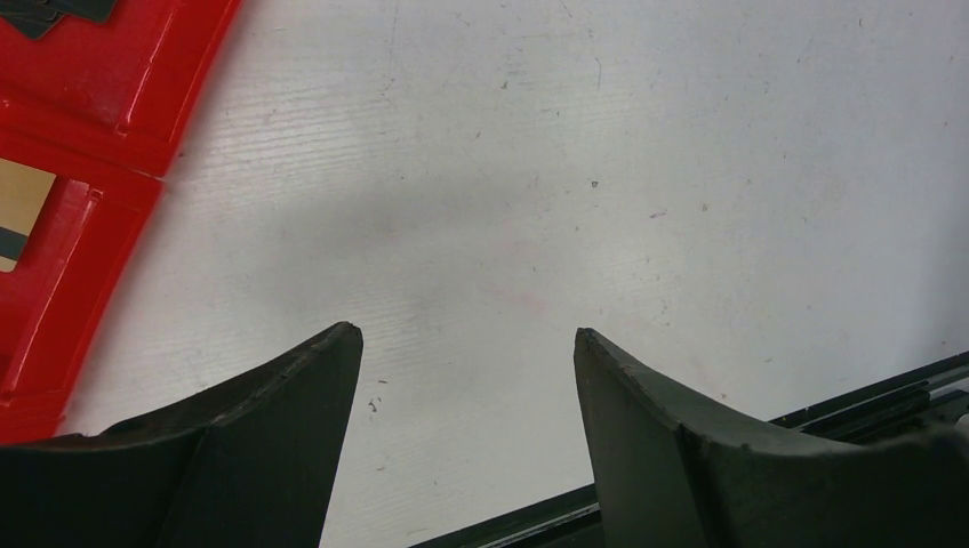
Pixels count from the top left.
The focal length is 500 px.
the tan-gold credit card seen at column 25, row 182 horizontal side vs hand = left
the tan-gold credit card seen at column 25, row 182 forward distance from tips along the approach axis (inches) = 3.6
